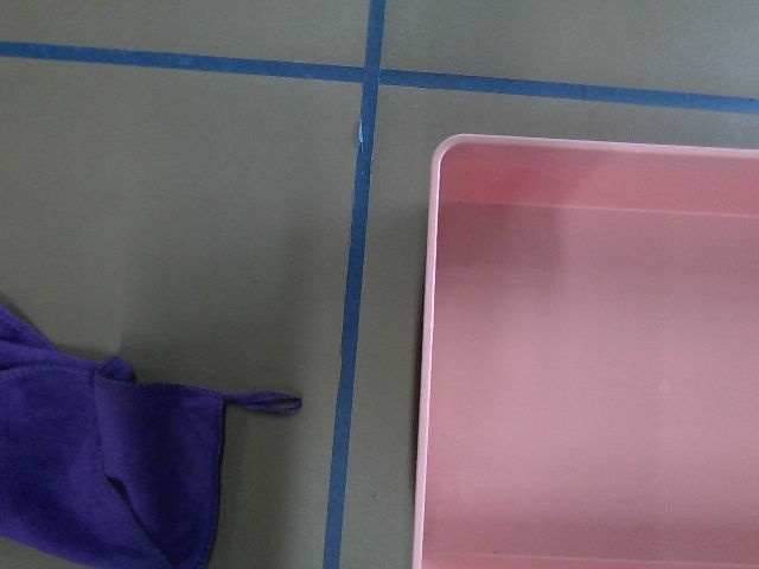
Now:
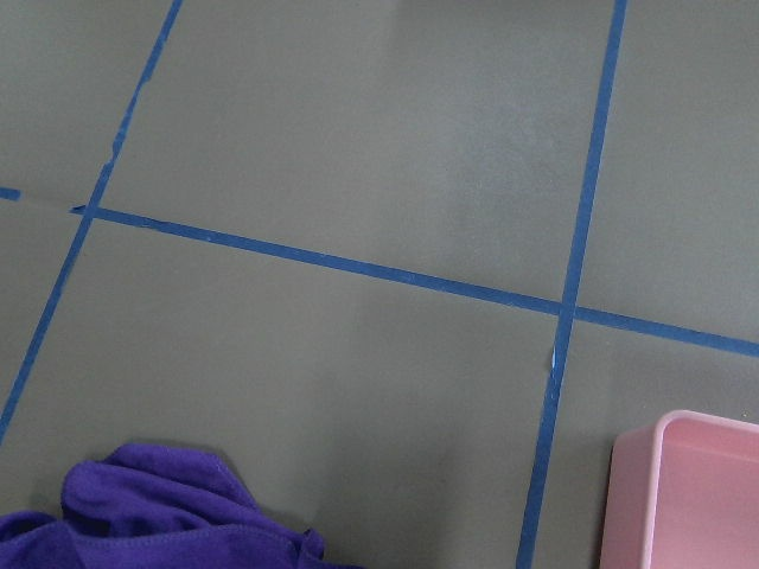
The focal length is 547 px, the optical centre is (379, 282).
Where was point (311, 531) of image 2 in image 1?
[117, 358]
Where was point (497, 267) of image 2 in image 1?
[287, 35]
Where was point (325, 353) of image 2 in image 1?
[101, 166]
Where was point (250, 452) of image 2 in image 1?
[34, 289]
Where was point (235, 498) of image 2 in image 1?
[24, 341]
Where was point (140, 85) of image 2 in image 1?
out of view
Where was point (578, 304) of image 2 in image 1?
[382, 66]
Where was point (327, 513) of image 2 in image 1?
[135, 338]
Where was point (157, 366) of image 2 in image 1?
out of view
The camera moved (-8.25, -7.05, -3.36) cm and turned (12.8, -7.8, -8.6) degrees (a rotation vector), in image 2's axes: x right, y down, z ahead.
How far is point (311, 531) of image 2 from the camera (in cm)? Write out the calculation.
Same point in image 1: (117, 358)
Lens distortion: small
With the camera's turn undone = (117, 358) rotated by (-12.8, 7.8, 8.6) degrees = (176, 445)
Disparity in x = 176 - 311 = -135 px
Pixels from centre = 176 - 379 = -203 px
Depth = (focal length · move right - pixels from centre · move ahead) / disparity = (547 · (-8.25) - (-203) · (-3.36)) / (-135) = (-4512.75 - 682.08) / (-135) = -5194.83 / (-135) = 38.5 cm
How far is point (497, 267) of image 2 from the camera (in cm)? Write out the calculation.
Same point in image 1: (287, 35)
Lens distortion: small
With the camera's turn undone = (287, 35) rotated by (-12.8, 7.8, 8.6) degrees = (392, 167)
Disparity in x = 392 - 497 = -105 px
Pixels from centre = 392 - 379 = 13 px
Depth = (focal length · move right - pixels from centre · move ahead) / disparity = (547 · (-8.25) - 13 · (-3.36)) / (-105) = (-4512.75 - (-43.68)) / (-105) = -4469.07 / (-105) = 42.6 cm
